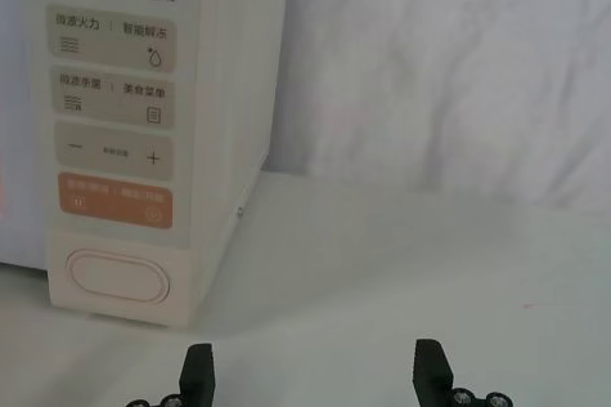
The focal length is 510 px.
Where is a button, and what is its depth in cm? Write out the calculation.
Position in the image: (121, 276)
Endpoints: (67, 267), (169, 286)
Size in the image = √((169 − 67)² + (286 − 267)²) = 104 px
True size ≈ 5.7 cm
Distance = focal length × true size ÷ size in the image = 510 × 5.7 ÷ 104 = 28.0 cm
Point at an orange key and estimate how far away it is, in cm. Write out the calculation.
Position in the image: (115, 201)
Endpoints: (58, 191), (171, 209)
Size in the image = √((171 − 58)² + (209 − 191)²) = 114 px
True size ≈ 5.8 cm
Distance = focal length × true size ÷ size in the image = 510 × 5.8 ÷ 114 = 25.9 cm
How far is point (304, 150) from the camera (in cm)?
60.5
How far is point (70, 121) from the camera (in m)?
0.236
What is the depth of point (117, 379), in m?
0.260
